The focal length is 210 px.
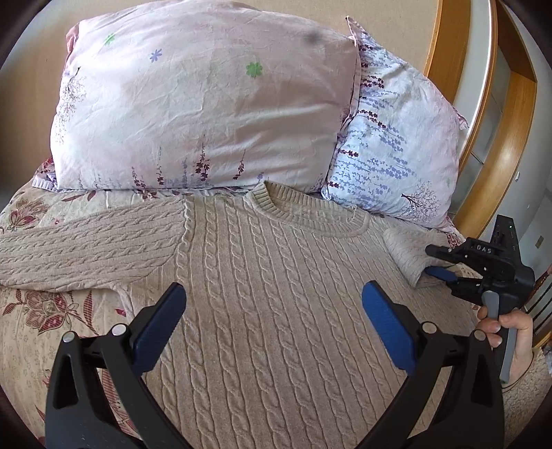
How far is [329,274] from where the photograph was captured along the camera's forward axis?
24.2 centimetres

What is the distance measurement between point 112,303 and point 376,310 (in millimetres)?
216

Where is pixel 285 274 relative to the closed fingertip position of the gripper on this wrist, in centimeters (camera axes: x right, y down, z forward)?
(1.2, 1.9, 9.8)

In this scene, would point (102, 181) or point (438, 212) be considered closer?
point (102, 181)

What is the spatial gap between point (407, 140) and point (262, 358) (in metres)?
0.438

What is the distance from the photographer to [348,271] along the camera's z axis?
253mm

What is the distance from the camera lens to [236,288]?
19.8 cm

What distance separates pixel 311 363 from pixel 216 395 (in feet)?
0.274

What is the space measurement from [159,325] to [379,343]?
8.07 inches

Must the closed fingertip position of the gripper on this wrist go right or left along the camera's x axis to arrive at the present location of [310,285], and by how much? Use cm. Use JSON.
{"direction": "right", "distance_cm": 3.9}

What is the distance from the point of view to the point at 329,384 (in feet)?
0.450

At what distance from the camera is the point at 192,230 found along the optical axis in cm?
23.8

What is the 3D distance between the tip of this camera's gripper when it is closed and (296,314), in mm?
80

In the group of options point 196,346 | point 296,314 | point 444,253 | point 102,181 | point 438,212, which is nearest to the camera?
point 196,346

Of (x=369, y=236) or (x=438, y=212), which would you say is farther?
(x=438, y=212)

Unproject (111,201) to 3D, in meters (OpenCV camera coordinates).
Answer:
(-0.240, -0.035, 0.243)

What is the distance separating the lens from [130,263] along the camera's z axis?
0.181m

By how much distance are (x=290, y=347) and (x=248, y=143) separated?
25.0 centimetres

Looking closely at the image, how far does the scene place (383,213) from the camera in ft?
1.321

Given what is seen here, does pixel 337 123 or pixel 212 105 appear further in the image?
pixel 337 123

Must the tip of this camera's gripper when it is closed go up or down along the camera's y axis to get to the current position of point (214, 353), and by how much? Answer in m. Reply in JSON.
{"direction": "down", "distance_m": 0.067}

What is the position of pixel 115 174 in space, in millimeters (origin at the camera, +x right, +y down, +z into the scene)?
(-230, -73, 236)

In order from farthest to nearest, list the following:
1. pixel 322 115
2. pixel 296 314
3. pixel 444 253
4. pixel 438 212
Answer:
pixel 438 212
pixel 322 115
pixel 444 253
pixel 296 314

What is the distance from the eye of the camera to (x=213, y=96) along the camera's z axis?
0.719ft

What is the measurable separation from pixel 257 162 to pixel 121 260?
0.732 feet

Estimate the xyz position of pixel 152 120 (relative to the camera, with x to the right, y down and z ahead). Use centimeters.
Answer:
(-15.3, -13.1, 20.9)

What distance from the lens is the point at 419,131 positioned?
33.8cm
